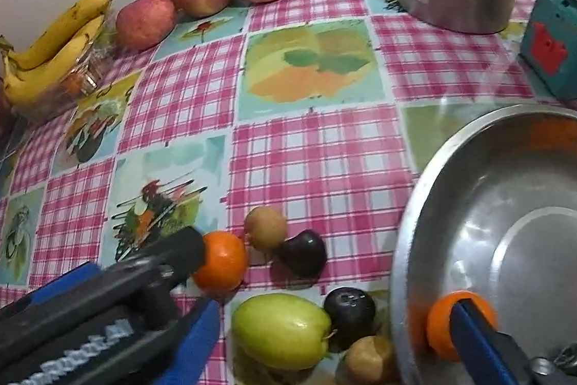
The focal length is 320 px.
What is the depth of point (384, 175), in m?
0.20
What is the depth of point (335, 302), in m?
0.16
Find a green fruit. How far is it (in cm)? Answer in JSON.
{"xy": [283, 332], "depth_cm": 13.9}
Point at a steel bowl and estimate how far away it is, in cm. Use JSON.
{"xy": [523, 211], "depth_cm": 17.9}
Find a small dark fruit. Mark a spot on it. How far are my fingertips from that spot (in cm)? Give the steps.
Where the fingertips would meet: at (335, 302), depth ≈ 12.9 cm
Small dark fruit: at (303, 253), depth ≈ 16.8 cm
Forward = object depth − fingertip depth = 16.8 − 12.9 = 3.9 cm
Right of the fingertips ≈ -1.6 cm
Down from the fingertips ≈ -1.6 cm
Straight-line distance = √(forward² + right² + down²) = √(3.9² + (-1.6)² + (-1.6)²) = 4.5 cm
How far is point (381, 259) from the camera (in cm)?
18.2
